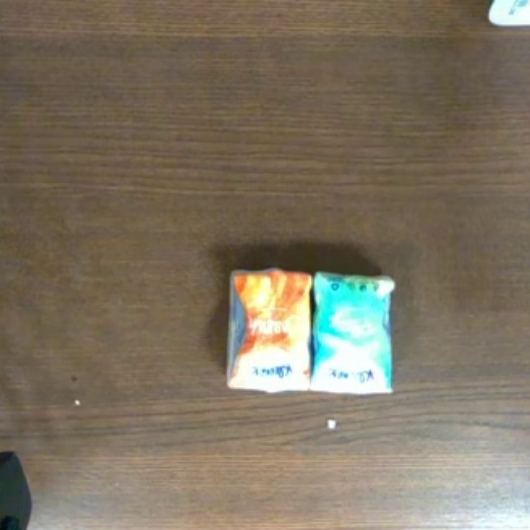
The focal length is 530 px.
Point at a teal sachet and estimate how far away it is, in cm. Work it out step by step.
Position in the image: (354, 331)
Endpoints: (352, 393), (354, 276)
Apparent size = √((354 − 352)² + (393 − 276)²) = 117 px
Physical size ≈ 7.3 cm
Distance = focal length × physical size / apparent size = 530 × 7.3 / 117 = 33.1 cm
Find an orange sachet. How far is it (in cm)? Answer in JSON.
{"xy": [271, 329], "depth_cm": 32.8}
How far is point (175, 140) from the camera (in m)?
0.348
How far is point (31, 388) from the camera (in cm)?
35.3
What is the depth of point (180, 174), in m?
0.349
